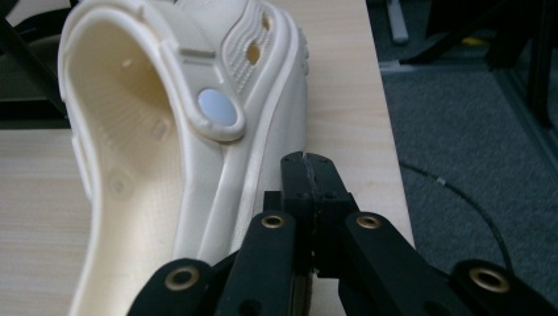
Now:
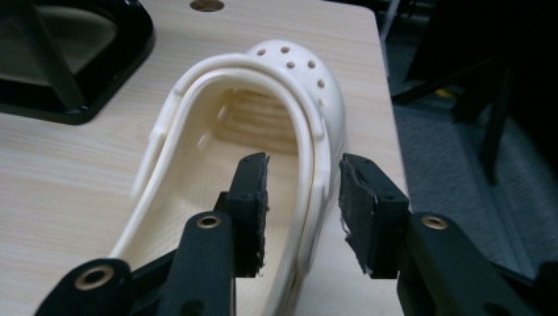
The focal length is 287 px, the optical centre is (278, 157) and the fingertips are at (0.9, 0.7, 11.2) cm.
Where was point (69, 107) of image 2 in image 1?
[64, 113]
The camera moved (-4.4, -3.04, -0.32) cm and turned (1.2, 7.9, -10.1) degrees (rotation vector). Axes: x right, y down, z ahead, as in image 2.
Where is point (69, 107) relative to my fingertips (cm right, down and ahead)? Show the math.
Match in image 1: (64, 113)
Lens distortion: small
Without the rotation = (64, 113) rotated by (-1.2, -7.9, 10.1) degrees = (9, 69)
Disparity in x = 9 - 69 = -60 px
Pixels from centre = 9 - 278 = -269 px
Depth = (focal length * move right - pixels from centre * move ahead) / disparity = (287 * (-4.4) - (-269) * (-0.32)) / (-60) = (-1262.8 - 86.08) / (-60) = -1348.88 / (-60) = 22.5 cm
Right of the camera: about -16.6 cm
Down from the camera: about -4.0 cm
From the fingertips = (right, down, depth) - fingertips = (-16.6, -4.0, 22.5) - (0.9, 0.7, 11.2) = (-17.5, -4.7, 11.3) cm
Would closing now pinch that exact spot? no
